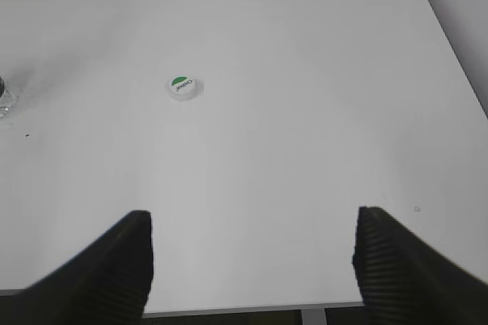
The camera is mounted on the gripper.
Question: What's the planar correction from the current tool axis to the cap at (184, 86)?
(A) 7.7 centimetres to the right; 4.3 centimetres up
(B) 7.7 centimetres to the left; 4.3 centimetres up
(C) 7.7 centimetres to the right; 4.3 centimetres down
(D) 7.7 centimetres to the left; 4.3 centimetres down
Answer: D

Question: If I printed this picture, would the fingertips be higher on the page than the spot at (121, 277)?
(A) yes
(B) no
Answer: A

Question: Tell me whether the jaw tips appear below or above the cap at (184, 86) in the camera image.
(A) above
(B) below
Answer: B

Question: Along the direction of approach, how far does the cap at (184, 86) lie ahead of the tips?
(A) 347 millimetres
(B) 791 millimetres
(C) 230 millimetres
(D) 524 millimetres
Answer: A

